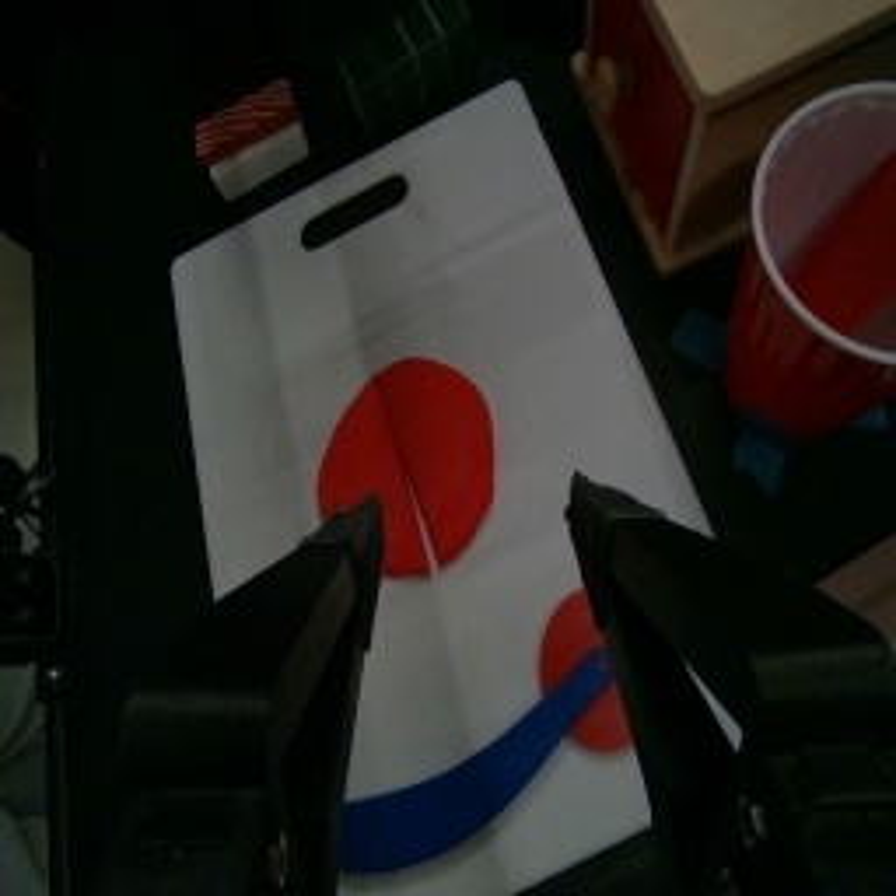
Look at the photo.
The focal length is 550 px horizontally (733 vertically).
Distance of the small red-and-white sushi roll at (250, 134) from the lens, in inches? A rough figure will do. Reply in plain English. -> The camera is separated from the small red-and-white sushi roll at (250, 134) by 17 inches.
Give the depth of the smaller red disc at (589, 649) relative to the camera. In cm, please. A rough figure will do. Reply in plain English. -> Measured from the camera, the smaller red disc at (589, 649) is 30 centimetres away.
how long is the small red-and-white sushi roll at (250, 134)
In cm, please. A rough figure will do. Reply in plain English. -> Based on the photo, the length of the small red-and-white sushi roll at (250, 134) is estimated at 8 centimetres.
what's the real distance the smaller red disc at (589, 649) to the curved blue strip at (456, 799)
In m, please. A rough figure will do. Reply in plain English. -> The distance of the smaller red disc at (589, 649) from the curved blue strip at (456, 799) is about 0.09 metres.
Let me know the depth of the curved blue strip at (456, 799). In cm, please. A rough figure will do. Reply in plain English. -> The estimated depth of the curved blue strip at (456, 799) from the camera is 29 centimetres.
